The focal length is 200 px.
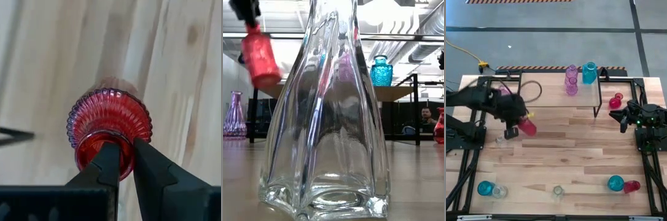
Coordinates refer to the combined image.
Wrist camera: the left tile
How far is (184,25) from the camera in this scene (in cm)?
35.6

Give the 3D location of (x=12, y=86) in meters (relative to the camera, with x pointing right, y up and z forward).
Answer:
(-0.166, 0.040, 0.333)

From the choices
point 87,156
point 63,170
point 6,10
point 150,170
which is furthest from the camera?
point 63,170

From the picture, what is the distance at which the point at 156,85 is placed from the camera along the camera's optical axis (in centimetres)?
34.7

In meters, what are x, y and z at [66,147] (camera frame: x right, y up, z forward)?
(-0.074, -0.062, 0.332)

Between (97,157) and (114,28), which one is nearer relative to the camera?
(97,157)

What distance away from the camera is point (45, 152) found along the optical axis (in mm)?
330

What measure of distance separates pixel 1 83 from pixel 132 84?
0.687 ft

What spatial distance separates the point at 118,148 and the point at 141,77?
0.272m

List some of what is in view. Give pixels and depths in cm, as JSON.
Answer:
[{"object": "ribbed red vase", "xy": [110, 125], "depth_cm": 11.5}]

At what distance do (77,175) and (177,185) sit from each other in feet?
0.102

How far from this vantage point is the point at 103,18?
349 millimetres

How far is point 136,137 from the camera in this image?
11.6cm

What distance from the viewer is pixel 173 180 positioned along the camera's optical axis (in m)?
0.062

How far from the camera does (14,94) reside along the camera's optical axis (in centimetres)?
33.2

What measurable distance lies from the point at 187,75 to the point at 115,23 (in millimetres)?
155

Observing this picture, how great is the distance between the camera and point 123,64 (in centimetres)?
34.6

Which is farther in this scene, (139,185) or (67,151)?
(67,151)
